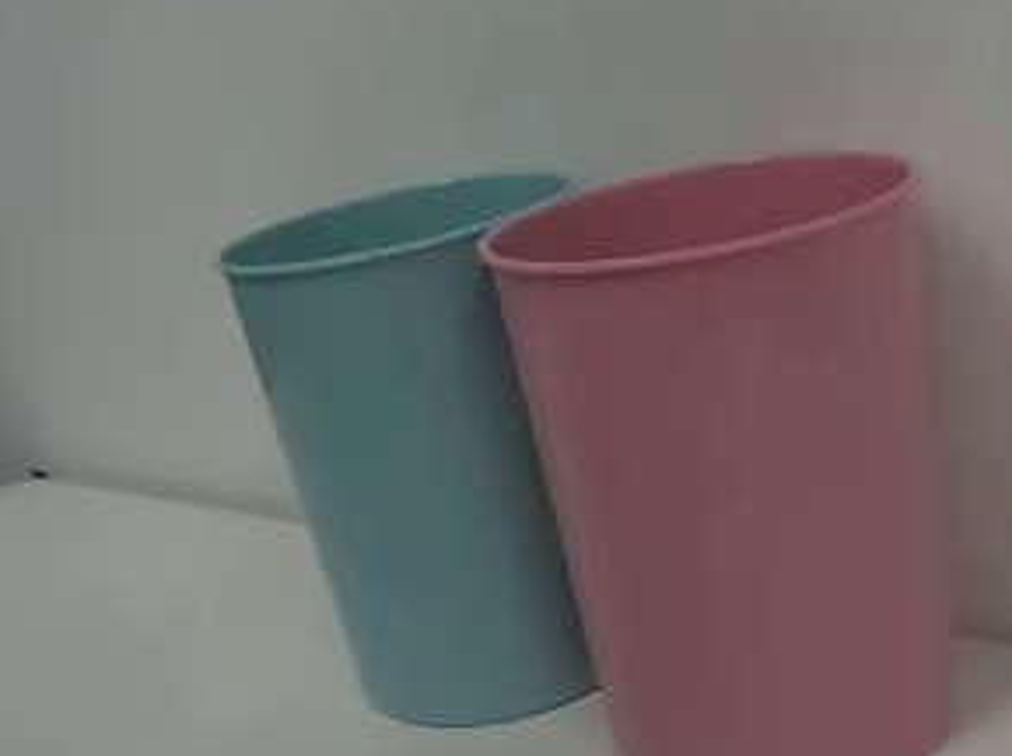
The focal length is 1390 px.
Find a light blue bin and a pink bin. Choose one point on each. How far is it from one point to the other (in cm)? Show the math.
Light blue bin: pixel (386, 369), depth ≈ 55.2 cm
Pink bin: pixel (730, 421), depth ≈ 46.0 cm
Gap in the image plane ≈ 13.5 cm
Depth gap = 55.2 - 46.0 = 9.2 cm
Straight-line distance = √(gap in the image plane² + depth gap²) = √(13.5² + 9.2²) = 16.3 cm
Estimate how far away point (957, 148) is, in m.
0.530
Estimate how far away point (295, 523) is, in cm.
91.5
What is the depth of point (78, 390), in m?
0.999
